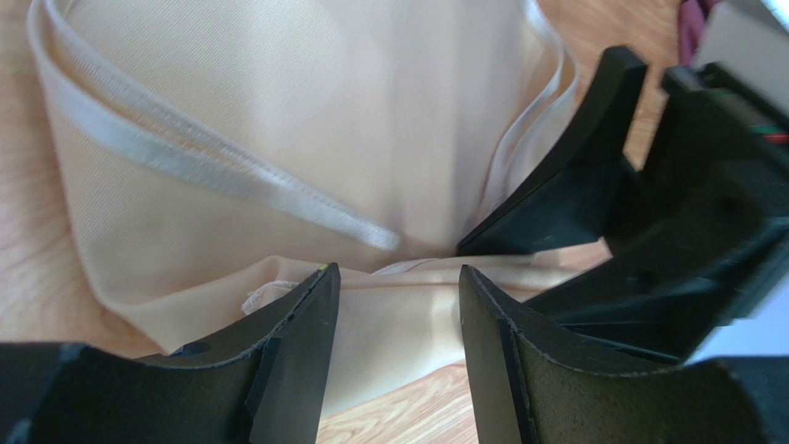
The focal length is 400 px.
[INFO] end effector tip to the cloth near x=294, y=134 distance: 6.6 cm
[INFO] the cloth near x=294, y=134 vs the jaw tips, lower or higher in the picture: higher
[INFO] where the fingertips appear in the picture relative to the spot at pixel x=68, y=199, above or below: below
